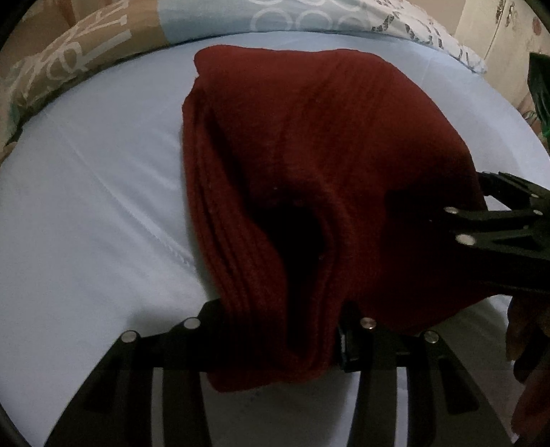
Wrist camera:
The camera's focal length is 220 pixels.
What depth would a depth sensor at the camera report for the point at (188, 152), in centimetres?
14.1
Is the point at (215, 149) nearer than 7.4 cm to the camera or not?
Nope.
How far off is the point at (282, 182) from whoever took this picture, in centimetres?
9.3
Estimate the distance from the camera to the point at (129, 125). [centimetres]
19.8
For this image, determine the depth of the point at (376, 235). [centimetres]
11.9
